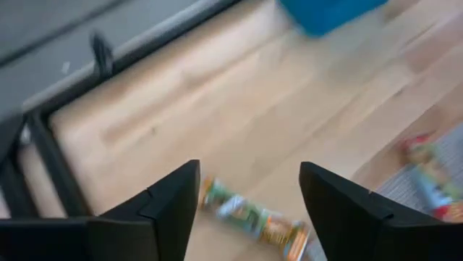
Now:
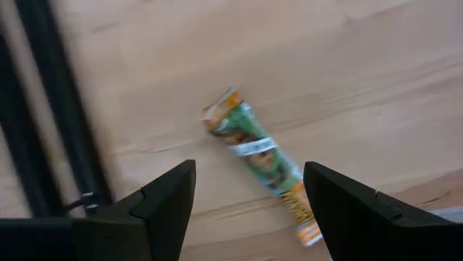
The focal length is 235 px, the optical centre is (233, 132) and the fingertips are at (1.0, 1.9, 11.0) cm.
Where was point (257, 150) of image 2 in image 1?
[233, 205]
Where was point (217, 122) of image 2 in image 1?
[203, 200]
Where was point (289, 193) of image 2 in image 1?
[265, 226]
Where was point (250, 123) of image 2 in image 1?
[223, 191]
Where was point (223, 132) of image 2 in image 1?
[208, 204]
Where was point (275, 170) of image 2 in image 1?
[250, 214]
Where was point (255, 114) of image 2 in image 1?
[225, 185]
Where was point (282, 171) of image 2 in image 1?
[255, 213]
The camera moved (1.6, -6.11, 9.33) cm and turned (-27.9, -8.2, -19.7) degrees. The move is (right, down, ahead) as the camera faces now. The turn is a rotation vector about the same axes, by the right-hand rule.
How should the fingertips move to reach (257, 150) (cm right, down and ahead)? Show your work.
In image 1: (233, 205)
Lens distortion: small
Without the rotation = (233, 205) rotated by (27.9, 8.2, 19.7) degrees = (262, 92)
Disparity in y = 92 − 150 = -58 px
Pixels from centre = 92 − 132 = -40 px
Depth = (focal length × move down − pixels from centre × move ahead) ÷ disparity = (235 × (-6.11) − (-40) × 9.33) ÷ (-58) = (-1435.85 − (-373.2)) ÷ (-58) = -1062.65 ÷ (-58) = 18.3 cm
Right of the camera = (x − centre x) × depth ÷ focal length = (257 − 233) × 18.3 ÷ 235 = 1.9 cm
Down from the camera = (y − centre y) × depth ÷ focal length = (150 − 132) × 18.3 ÷ 235 = 1.4 cm
Offset = (right, down, depth) − fingertips = (1.9, 1.4, 18.3) − (1.0, 1.9, 11.0) = (0.9, -0.5, 7.3) cm
Between the fingers? no
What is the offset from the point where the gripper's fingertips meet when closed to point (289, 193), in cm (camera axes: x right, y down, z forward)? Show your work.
In image 1: (265, 226)
Lens distortion: small
Without the rotation = (265, 226) rotated by (27.9, 8.2, 19.7) degrees = (283, 120)
Disparity in y = 120 − 193 = -73 px
Pixels from centre = 120 − 132 = -12 px
Depth = (focal length × move down − pixels from centre × move ahead) ÷ disparity = (235 × (-6.11) − (-12) × 9.33) ÷ (-73) = (-1435.85 − (-111.96)) ÷ (-73) = -1323.89 ÷ (-73) = 18.1 cm
Right of the camera = (x − centre x) × depth ÷ focal length = (289 − 233) × 18.1 ÷ 235 = 4.3 cm
Down from the camera = (y − centre y) × depth ÷ focal length = (193 − 132) × 18.1 ÷ 235 = 4.7 cm
Offset = (right, down, depth) − fingertips = (4.3, 4.7, 18.1) − (1.0, 1.9, 11.0) = (3.3, 2.8, 7.1) cm
Between the fingers? no
